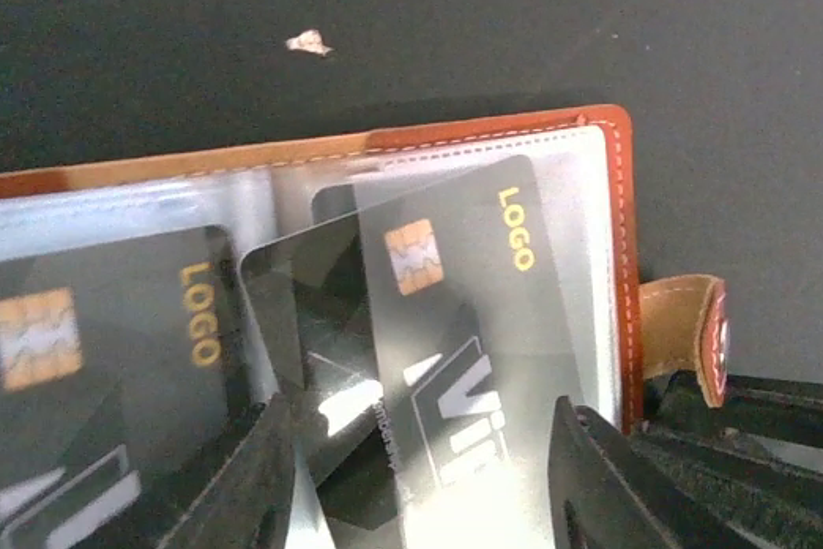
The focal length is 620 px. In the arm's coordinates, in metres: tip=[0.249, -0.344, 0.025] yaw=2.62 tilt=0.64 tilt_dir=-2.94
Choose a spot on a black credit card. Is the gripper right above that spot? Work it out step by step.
Black credit card: pixel (456, 314)
Spot straight below the gripper: (402, 423)
Gap right in the image ≈ 0.010 m
Gap up in the image ≈ 0.017 m
Image right, in the arm's axes = (cos(yaw), sin(yaw)) = (cos(2.62), sin(2.62)) = (-0.867, 0.498)
Image up, in the arm's axes = (-sin(yaw), cos(yaw)) = (-0.498, -0.867)
Move = gap right * image right + gap up * image up = 0.010 * (-0.867, 0.498) + 0.017 * (-0.498, -0.867) = (-0.017, -0.010) m
Target = tip + move = (0.249, -0.344) + (-0.017, -0.010) = (0.232, -0.354) m
Length of the move = sqrt((-0.017)^2 + (-0.010)^2) = 0.01972 m
Lined up (within 0.02 m)? 0.01972 < 0.02, so yes
